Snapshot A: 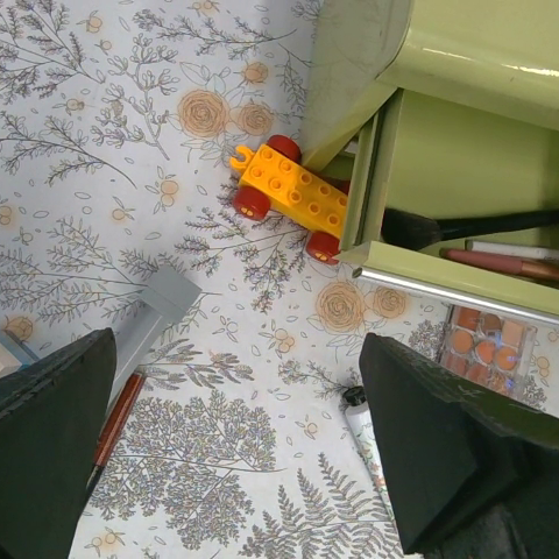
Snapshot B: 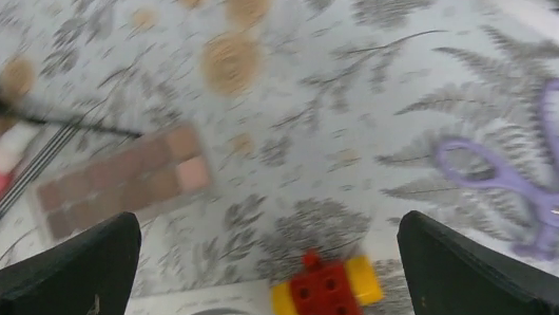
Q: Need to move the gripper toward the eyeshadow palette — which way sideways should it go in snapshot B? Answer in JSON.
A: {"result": "left"}
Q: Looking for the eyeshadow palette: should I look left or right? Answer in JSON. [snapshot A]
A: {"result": "right"}
